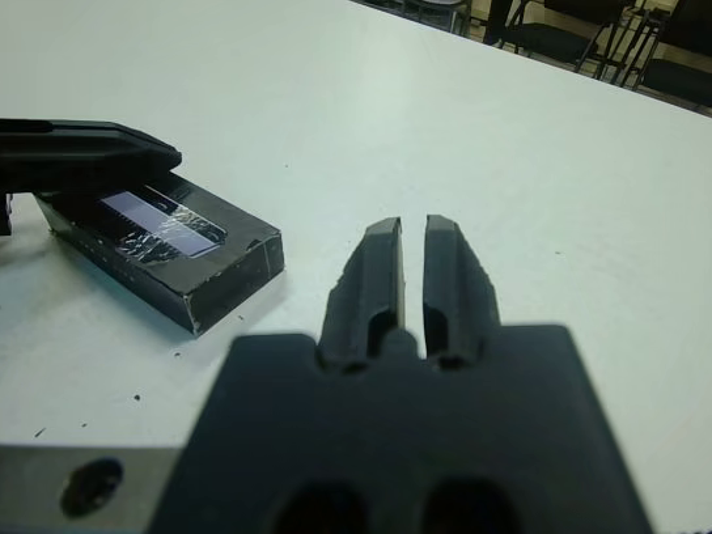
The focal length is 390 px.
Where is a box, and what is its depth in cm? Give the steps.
Location: (181, 246)
Opposite edges: (124, 285), (193, 184)
Size in the image = √((193 - 124)² + (285 - 184)²) = 122 px
Real size ≈ 5.9 cm
Depth = focal length · real size / size in the image = 390 · 5.9 / 122 = 18.9 cm
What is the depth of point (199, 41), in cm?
43.9
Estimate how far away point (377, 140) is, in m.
0.329
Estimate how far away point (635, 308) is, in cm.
22.7
